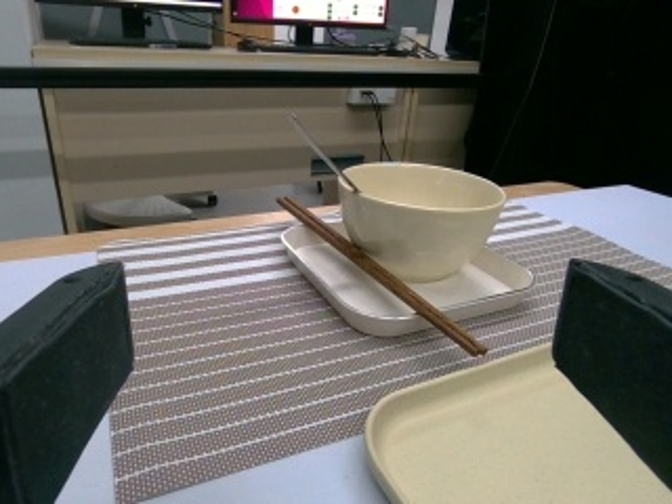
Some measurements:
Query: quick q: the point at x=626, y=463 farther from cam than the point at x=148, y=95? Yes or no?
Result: No.
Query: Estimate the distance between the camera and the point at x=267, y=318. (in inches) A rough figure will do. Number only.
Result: 11
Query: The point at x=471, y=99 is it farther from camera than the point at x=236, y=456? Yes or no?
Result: Yes.
